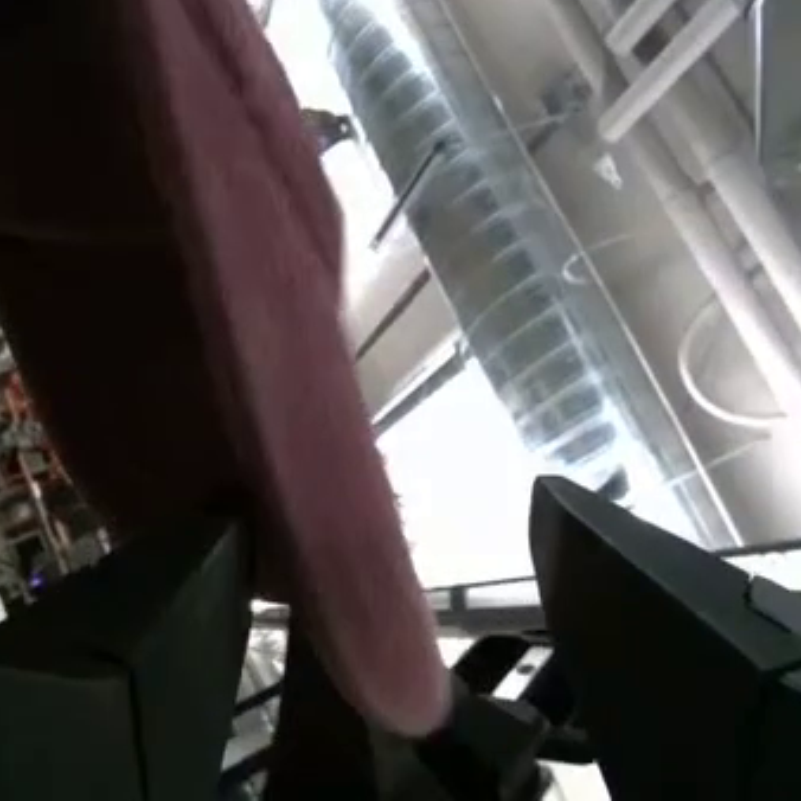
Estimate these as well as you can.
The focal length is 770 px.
Question: Distance and direction, both horizontal and vertical, from the gripper's aim to the cloth at pixel <171, 148>?
Answer: left: 0.029 m / up: 0.050 m

Question: depth of the cloth at pixel <171, 148>
Answer: about 0.094 m

